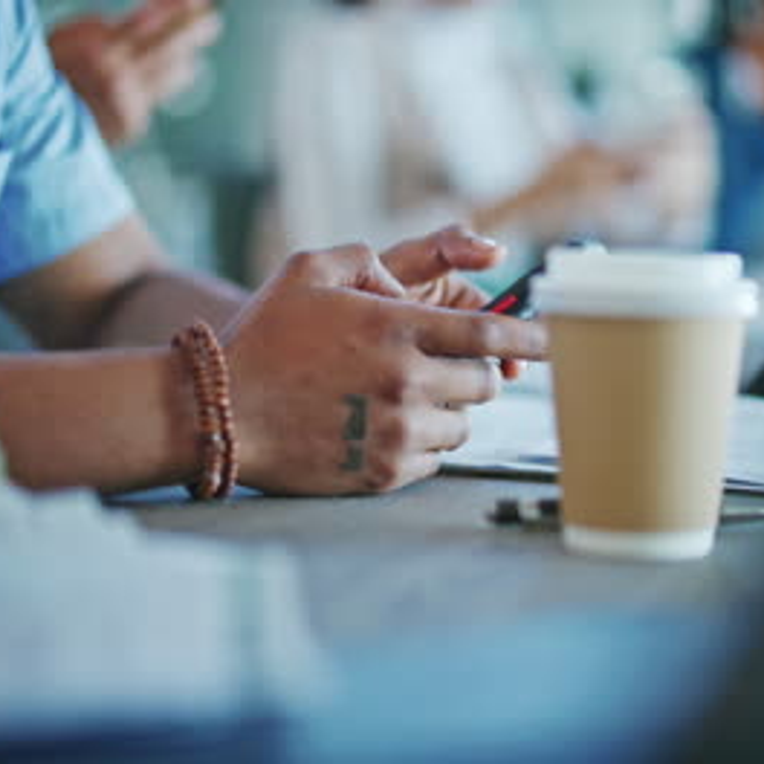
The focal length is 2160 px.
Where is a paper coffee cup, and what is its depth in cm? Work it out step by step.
Location: (643, 395)
Opposite edges: (641, 557), (646, 253)
Span in the image = √((646 − 641)² + (557 − 253)²) = 304 px
Real span ≈ 12.1 cm
Distance from the camera = focal length × real span / span in the image = 2160 × 12.1 / 304 = 86.0 cm
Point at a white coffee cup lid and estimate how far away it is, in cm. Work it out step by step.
Location: (643, 285)
Opposite edges: (536, 282), (756, 287)
Span in the image = √((756 − 536)² + (287 − 282)²) = 220 px
Real span ≈ 8.6 cm
Distance from the camera = focal length × real span / span in the image = 2160 × 8.6 / 220 = 84.4 cm
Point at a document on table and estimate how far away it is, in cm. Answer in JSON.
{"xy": [748, 452], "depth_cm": 110.9}
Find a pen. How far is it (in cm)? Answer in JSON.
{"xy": [554, 513], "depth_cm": 92.2}
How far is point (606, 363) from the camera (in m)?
0.853
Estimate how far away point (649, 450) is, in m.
0.859
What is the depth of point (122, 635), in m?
0.678
